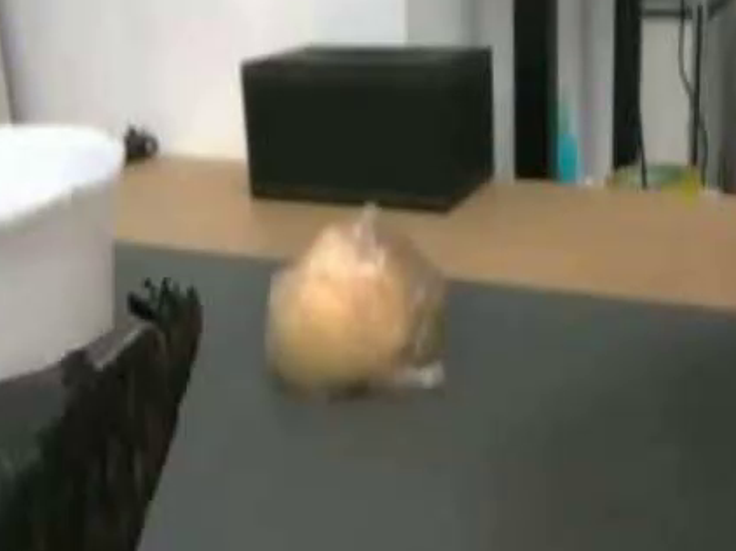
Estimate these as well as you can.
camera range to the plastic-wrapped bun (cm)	43
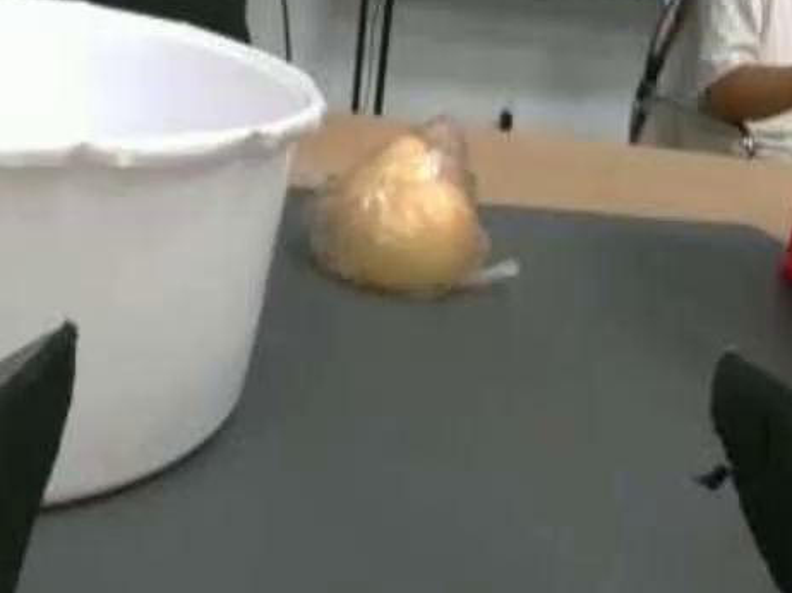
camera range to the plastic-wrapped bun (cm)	44
